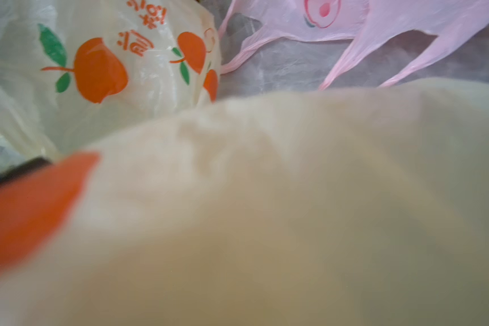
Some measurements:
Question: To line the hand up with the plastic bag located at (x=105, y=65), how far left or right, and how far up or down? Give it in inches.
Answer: left by 6.2; up by 3.5

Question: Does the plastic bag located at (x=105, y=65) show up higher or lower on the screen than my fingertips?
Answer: higher

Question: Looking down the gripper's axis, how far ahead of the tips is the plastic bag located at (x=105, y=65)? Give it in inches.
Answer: 5.4

